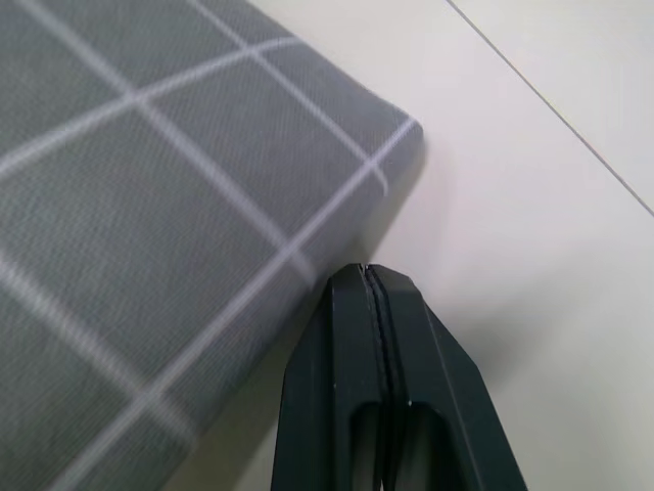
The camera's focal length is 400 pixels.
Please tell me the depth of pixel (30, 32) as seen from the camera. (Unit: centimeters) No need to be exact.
Approx. 7 centimeters
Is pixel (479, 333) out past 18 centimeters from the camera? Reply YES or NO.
NO
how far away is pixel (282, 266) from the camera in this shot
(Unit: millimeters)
Approx. 74 millimeters
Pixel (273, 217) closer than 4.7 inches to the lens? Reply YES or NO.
YES
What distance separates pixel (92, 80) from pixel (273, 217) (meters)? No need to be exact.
Approx. 0.04 meters
